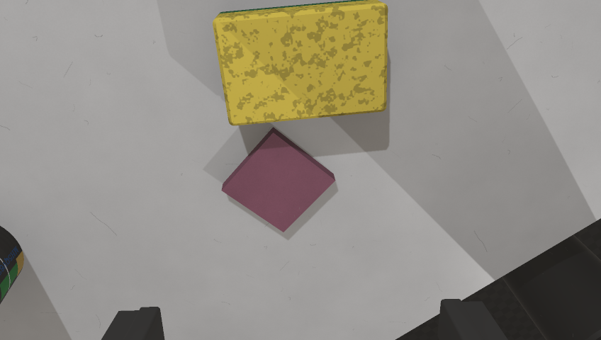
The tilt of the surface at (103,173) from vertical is 90 degrees.
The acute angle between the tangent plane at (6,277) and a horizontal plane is 86 degrees.
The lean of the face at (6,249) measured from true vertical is 5 degrees.
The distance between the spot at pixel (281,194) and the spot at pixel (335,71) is 9.3 centimetres.
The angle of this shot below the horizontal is 63 degrees.
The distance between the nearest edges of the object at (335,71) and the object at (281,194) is 1.3 centimetres.
